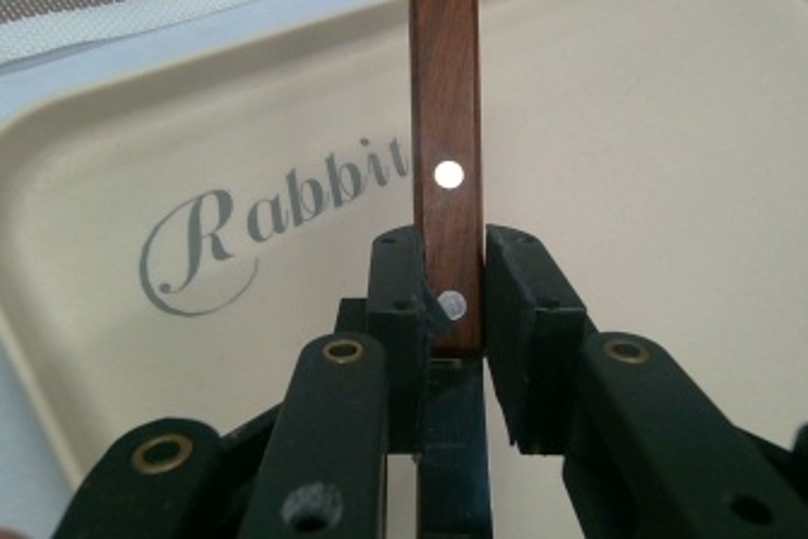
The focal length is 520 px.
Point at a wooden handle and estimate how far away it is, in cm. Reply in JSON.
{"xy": [436, 200], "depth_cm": 9.7}
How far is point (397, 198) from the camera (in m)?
0.16
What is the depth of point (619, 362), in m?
0.07
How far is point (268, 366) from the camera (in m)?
0.13
